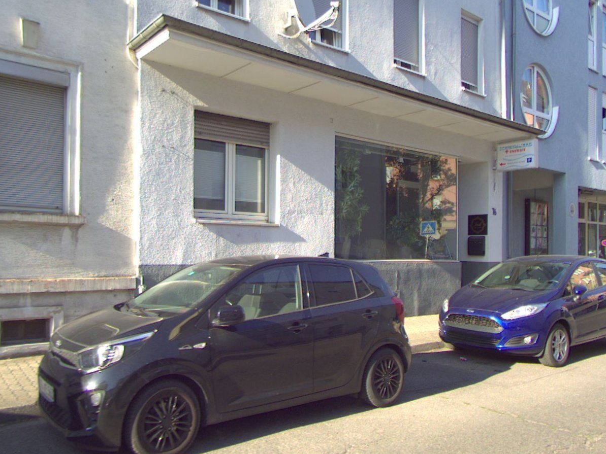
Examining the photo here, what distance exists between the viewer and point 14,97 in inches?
240

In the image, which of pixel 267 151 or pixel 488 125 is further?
pixel 488 125

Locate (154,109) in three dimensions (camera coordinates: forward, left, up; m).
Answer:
(7.18, 2.19, 1.67)

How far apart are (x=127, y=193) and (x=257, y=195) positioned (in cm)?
252

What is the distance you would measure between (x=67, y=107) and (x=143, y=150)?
1151 mm

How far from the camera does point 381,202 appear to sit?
1286 cm

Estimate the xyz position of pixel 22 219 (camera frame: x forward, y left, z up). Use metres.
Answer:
(6.00, 3.57, 0.09)

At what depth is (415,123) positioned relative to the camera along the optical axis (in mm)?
11144

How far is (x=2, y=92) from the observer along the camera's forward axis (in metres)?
6.01

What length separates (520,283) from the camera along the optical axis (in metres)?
7.62

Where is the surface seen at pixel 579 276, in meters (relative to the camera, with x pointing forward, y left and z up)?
(9.43, -4.84, -0.86)

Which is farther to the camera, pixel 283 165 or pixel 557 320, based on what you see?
pixel 283 165

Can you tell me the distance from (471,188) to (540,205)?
6571mm

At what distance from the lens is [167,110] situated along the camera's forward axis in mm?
7290

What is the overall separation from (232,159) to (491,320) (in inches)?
183

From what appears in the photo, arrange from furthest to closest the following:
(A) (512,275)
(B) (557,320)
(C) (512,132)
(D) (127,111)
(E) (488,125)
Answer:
(C) (512,132), (E) (488,125), (A) (512,275), (B) (557,320), (D) (127,111)

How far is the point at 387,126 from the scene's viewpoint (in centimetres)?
1054

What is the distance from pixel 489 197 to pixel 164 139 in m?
8.90

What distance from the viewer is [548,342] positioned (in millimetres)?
7218

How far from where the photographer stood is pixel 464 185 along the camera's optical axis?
13277 millimetres

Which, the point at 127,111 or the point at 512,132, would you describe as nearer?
the point at 127,111

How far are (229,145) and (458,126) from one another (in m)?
6.04

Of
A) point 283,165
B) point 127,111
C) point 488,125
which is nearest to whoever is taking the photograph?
point 127,111
